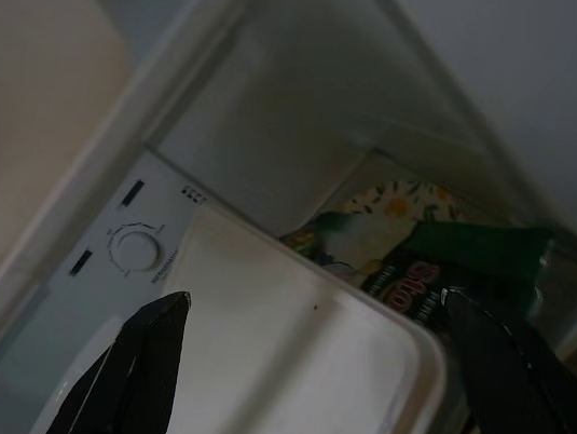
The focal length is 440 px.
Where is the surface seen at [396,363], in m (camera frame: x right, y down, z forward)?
(0.045, 0.061, 0.179)

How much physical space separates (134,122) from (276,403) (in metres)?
0.15

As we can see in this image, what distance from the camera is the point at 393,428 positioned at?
0.573 feet

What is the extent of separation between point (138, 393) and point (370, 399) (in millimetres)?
133

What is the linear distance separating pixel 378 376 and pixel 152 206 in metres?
0.30

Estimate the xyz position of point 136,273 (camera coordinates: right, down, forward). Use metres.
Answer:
(-0.155, 0.058, 0.438)

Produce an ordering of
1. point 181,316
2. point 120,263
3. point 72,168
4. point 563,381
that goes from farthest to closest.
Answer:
point 120,263 → point 72,168 → point 181,316 → point 563,381

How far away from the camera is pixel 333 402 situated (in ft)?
0.64

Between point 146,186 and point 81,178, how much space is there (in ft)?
0.78

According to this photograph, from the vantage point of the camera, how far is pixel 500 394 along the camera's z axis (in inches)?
3.26

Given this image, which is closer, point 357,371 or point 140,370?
point 140,370

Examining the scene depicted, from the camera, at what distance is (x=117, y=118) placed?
0.18 meters

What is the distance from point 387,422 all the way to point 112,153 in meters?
0.16

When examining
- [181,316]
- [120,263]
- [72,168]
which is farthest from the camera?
[120,263]

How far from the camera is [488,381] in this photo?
8.7 cm

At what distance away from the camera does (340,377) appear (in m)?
0.20

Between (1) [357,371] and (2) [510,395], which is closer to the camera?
(2) [510,395]

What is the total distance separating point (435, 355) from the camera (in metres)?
0.17

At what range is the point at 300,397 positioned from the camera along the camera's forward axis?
209 millimetres

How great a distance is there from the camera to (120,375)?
0.238ft

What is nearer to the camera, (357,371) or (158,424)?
(158,424)

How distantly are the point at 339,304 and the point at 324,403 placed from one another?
0.148 ft

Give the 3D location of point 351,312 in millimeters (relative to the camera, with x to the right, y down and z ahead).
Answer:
(29, 44, 202)
